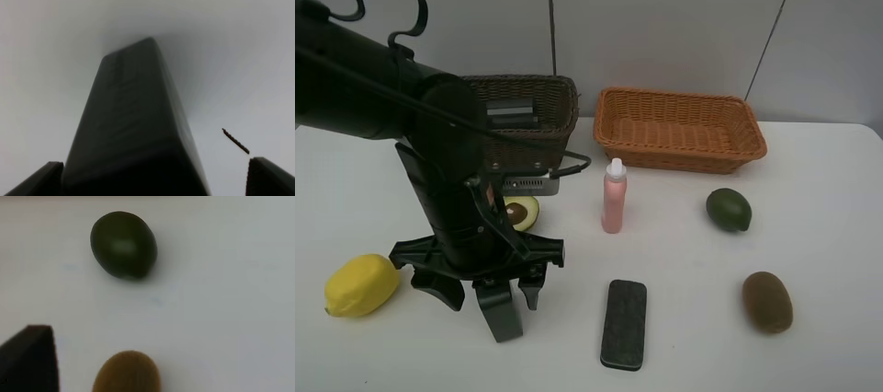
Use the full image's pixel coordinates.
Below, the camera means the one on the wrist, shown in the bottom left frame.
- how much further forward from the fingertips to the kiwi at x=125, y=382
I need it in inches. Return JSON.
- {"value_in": 7.1}
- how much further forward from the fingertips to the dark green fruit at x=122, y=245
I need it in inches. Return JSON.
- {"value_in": 11.5}
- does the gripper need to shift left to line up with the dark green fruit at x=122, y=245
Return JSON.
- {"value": true}
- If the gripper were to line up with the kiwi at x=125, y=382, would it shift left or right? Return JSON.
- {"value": "left"}
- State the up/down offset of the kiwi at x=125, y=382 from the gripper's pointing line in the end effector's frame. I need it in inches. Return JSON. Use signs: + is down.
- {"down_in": 6.5}
